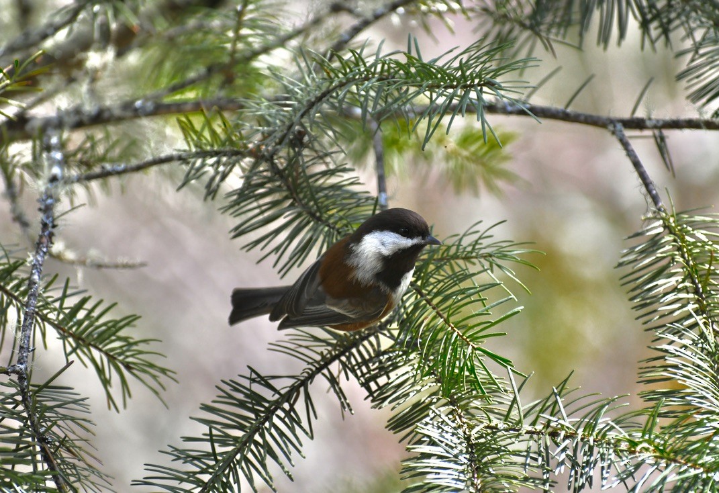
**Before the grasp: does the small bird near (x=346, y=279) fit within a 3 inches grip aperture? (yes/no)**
yes

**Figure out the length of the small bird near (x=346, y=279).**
approximately 4.3 inches

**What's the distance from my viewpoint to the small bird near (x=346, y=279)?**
approximately 16.9 inches

